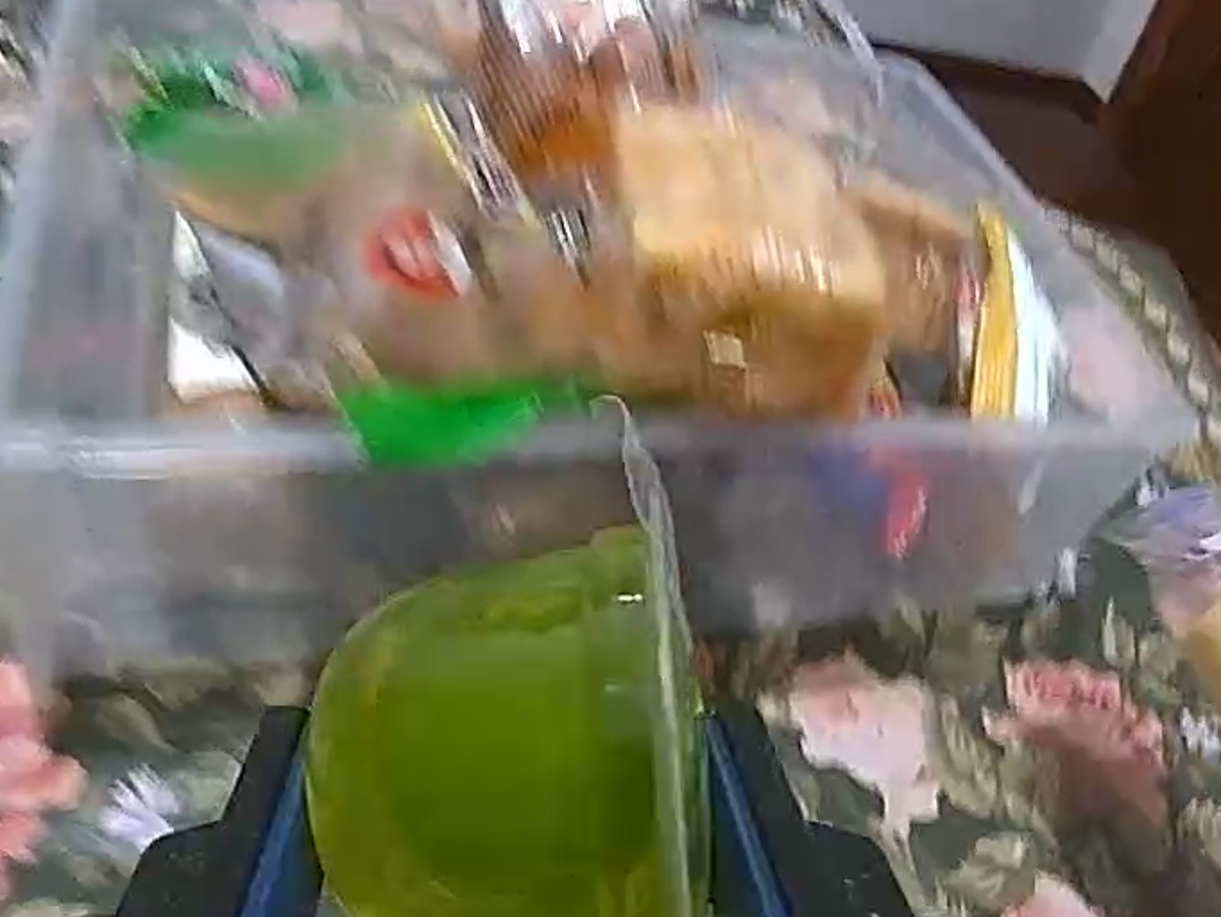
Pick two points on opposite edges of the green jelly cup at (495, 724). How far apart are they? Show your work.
Real size ≈ 3.9 cm
Edges: (308, 736), (697, 712)
Apparent size = √((697 - 308)² + (736 - 712)²) = 390 px
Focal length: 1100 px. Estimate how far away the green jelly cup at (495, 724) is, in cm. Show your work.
Distance from the camera = focal length · real size / apparent size = 1100 · 3.9 / 390 = 11.0 cm
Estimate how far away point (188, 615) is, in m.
0.188
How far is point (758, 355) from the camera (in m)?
0.168
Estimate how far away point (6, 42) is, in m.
0.381
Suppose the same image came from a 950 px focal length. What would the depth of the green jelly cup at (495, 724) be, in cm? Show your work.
Distance from the camera = focal length · real size / apparent size = 950 · 3.9 / 390 = 9.5 cm
